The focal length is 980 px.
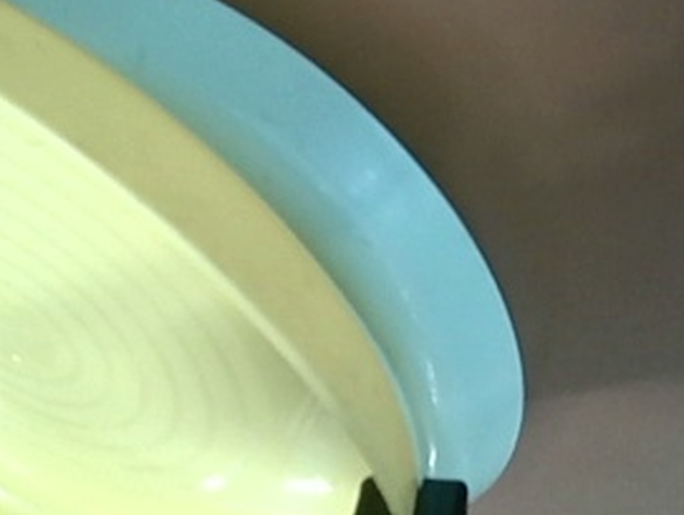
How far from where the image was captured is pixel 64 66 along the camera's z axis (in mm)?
114

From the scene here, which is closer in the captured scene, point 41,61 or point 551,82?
point 41,61

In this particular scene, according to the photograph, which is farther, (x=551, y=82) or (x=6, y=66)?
(x=551, y=82)

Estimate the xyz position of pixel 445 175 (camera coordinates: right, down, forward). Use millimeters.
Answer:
(20, -16, 183)

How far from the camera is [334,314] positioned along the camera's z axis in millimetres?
130

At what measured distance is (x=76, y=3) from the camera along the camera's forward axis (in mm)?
172

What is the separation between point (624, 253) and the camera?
0.570 feet

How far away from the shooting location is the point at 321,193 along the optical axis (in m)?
0.165

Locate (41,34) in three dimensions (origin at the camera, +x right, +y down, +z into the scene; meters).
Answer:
(-0.034, -0.026, 0.115)

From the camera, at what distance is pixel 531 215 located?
0.179 meters

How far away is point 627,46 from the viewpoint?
0.146 m

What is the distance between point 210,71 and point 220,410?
60mm

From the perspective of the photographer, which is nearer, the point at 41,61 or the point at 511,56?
the point at 41,61

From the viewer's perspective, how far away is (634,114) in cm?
15.3

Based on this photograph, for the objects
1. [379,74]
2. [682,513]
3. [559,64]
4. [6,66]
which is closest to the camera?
[6,66]

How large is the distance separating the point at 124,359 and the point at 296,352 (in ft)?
0.221

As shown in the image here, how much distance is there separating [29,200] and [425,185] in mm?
68

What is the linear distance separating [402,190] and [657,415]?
7.2cm

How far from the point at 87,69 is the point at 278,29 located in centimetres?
7.0

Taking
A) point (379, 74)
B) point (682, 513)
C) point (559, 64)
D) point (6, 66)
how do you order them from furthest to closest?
1. point (682, 513)
2. point (379, 74)
3. point (559, 64)
4. point (6, 66)

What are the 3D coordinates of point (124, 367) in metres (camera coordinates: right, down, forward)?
(-0.038, 0.019, 0.183)

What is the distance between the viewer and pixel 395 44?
0.169 metres

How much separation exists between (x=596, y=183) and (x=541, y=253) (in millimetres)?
22
